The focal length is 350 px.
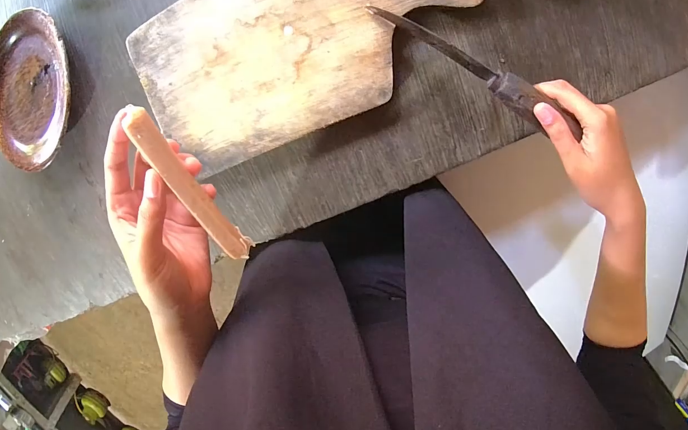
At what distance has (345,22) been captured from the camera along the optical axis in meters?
0.249

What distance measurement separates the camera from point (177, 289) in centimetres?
20.6

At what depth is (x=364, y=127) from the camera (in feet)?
0.988

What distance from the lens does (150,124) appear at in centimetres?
15.8

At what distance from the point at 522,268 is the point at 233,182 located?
43.7 cm

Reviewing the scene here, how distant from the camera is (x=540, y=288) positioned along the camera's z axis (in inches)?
19.47

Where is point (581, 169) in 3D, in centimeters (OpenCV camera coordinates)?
(18.1, -3.1, 21.8)

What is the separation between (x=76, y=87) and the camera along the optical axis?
10.82 inches

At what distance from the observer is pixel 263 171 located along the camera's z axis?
1.060 ft

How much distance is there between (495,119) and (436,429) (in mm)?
267

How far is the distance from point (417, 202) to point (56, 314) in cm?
63.3

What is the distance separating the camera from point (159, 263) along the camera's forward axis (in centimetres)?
18.9

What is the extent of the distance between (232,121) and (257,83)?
0.041 m

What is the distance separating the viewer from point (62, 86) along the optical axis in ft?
0.839

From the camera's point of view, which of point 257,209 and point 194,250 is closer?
point 194,250

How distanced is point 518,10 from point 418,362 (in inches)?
11.91

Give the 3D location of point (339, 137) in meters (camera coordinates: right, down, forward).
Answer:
(-0.004, -0.069, 0.305)

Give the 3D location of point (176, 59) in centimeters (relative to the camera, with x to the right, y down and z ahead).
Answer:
(-15.1, -13.5, 25.9)

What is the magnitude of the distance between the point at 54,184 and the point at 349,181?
371 mm
